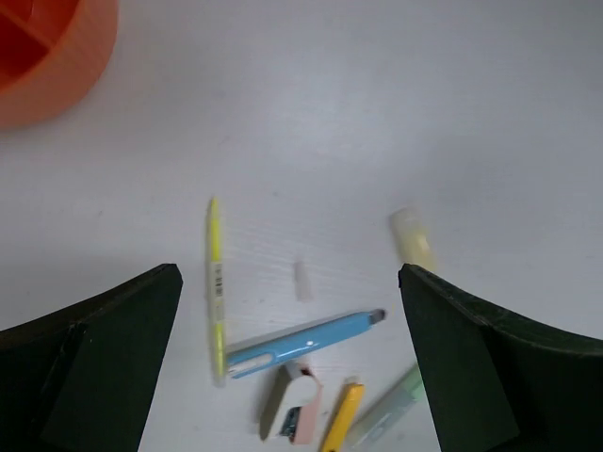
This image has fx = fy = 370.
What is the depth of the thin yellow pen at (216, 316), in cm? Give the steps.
Physical span: about 14.8 cm
Edge pixels: (212, 198), (219, 385)
Apparent span = sqrt((219 - 212)^2 + (385 - 198)^2) = 187 px
Depth = focal length * physical span / apparent span = 370 * 14.8 / 187 = 29.3 cm
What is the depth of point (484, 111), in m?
0.326
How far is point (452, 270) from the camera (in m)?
0.343
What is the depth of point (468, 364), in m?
0.090
